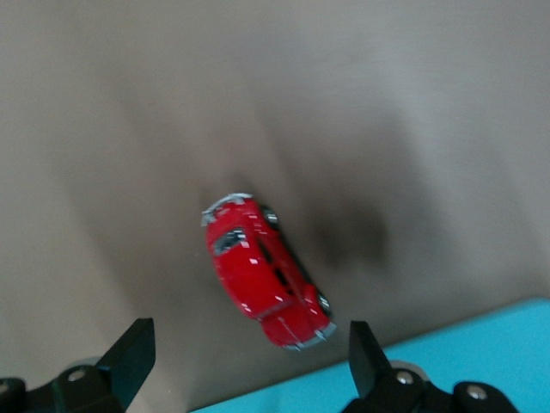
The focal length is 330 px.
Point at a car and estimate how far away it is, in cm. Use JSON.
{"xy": [262, 275], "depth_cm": 19.0}
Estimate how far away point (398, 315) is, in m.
0.219
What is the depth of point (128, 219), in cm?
24.9
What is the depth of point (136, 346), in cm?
12.9
